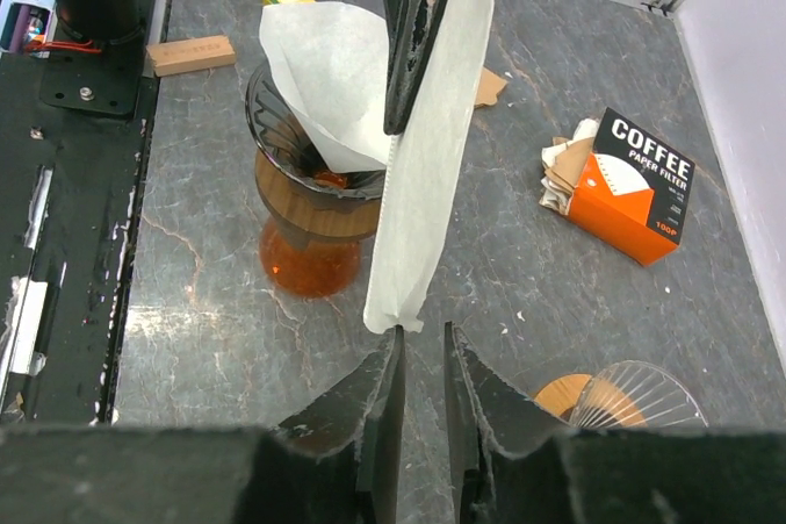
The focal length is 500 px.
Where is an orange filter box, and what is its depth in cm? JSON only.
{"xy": [628, 203], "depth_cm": 53.7}
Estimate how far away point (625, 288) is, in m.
0.565
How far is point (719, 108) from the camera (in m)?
0.732
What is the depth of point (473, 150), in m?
0.564
